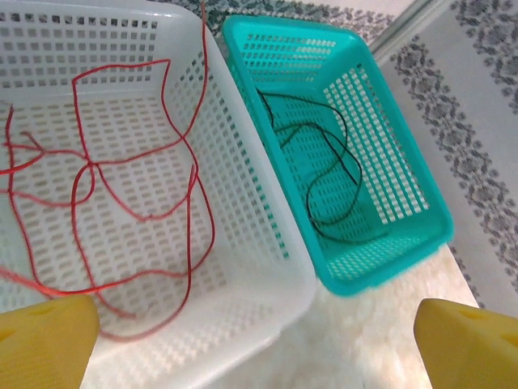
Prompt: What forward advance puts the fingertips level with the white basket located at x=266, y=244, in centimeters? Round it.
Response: 21 centimeters

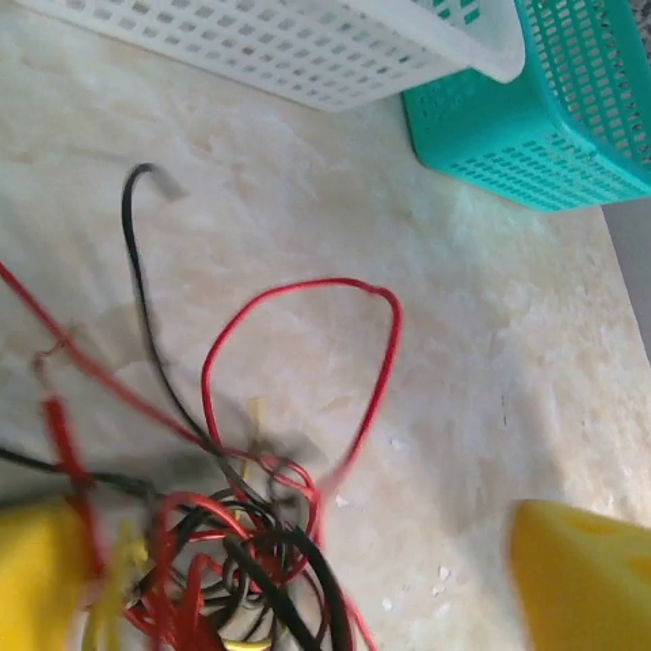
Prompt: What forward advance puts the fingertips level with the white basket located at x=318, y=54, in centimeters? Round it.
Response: 21 centimeters

